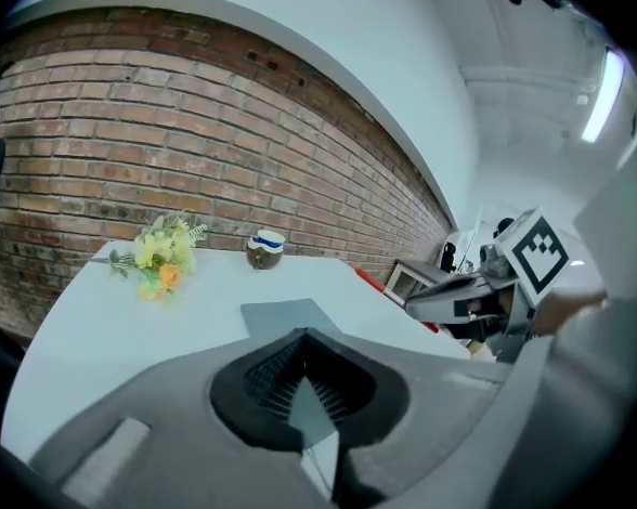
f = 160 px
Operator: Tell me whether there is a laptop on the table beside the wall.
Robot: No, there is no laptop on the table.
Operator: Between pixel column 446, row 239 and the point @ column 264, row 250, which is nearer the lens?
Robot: the point @ column 264, row 250
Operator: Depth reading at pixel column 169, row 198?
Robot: 36.2 centimeters
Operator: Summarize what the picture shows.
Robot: A wide-angle view over a gripper shows a white table against a brick wall, with yellow and orange flowers, a small jar-like container, and another device bearing a black-and-white square marker at the right.
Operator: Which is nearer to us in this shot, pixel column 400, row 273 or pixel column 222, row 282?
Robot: pixel column 222, row 282
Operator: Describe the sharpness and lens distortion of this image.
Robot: The image is somewhat soft, with strong fisheye distortion that bends straight lines.
